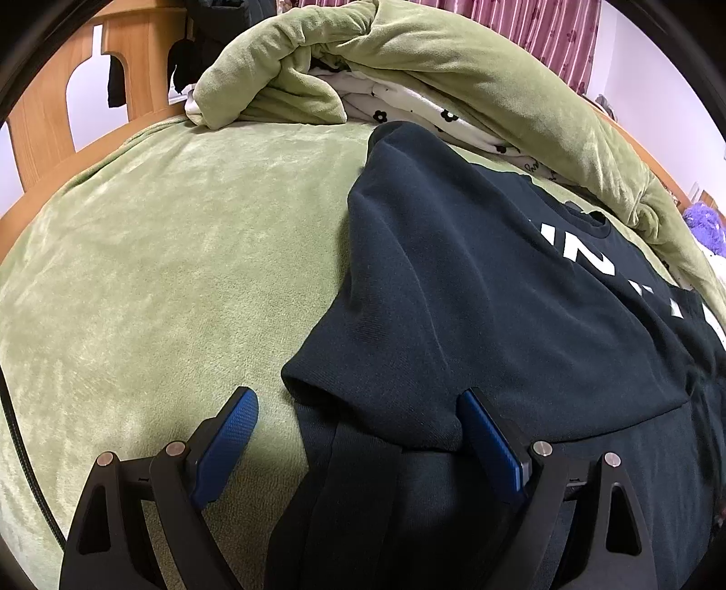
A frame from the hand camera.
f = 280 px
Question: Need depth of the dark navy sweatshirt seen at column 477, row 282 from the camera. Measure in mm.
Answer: 128 mm

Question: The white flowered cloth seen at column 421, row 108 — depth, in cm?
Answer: 34 cm

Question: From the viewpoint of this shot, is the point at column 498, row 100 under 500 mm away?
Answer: yes

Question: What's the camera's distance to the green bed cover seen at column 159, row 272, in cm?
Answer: 14 cm

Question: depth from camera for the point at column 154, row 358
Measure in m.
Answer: 0.11 m

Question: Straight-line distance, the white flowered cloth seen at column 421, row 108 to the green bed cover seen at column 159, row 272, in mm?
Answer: 420 mm

